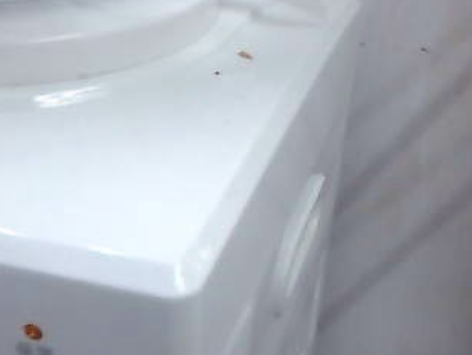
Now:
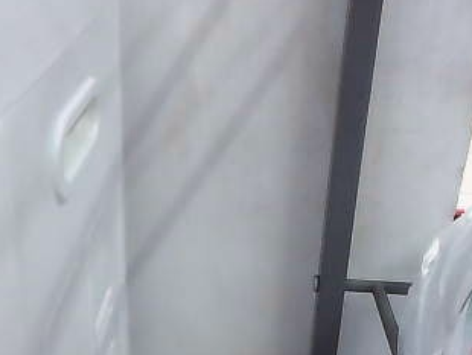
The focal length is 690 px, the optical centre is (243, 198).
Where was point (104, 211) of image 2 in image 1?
[309, 290]
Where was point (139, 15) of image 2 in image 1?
[370, 84]
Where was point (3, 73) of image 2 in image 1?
[257, 252]
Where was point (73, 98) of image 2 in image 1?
[304, 210]
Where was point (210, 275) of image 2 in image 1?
[402, 343]
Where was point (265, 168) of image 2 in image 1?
out of view
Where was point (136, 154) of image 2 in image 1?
[344, 217]
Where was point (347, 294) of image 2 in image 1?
out of view
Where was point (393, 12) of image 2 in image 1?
out of view
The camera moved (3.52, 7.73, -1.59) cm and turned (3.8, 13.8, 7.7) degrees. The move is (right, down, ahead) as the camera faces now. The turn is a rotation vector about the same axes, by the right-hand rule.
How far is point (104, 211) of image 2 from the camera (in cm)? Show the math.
Same point in image 1: (309, 290)
Lens distortion: small
Corrected for the turn = (309, 290) rotated by (-3.8, -13.8, -7.7) degrees = (157, 339)
Parallax in y = 339 − 211 = 128 px
Pixels from centre = 339 − 198 = 141 px
Depth = (focal length × move down − pixels from centre × move ahead) / parallax = (690 × 7.73 − 141 × (-1.59)) / 128 = (5333.7 − (-224.19)) / 128 = 5557.89 / 128 = 43.4 cm
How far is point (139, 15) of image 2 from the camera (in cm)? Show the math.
Same point in image 1: (370, 84)
Lens distortion: small
Corrected for the turn = (370, 84) rotated by (-3.8, -13.8, -7.7) degrees = (189, 127)
Parallax in y = 127 − 15 = 112 px
Pixels from centre = 127 − 198 = -71 px
Depth = (focal length × move down − pixels from centre × move ahead) / parallax = (690 × 7.73 − (-71) × (-1.59)) / 112 = (5333.7 − 112.89) / 112 = 5220.81 / 112 = 46.6 cm
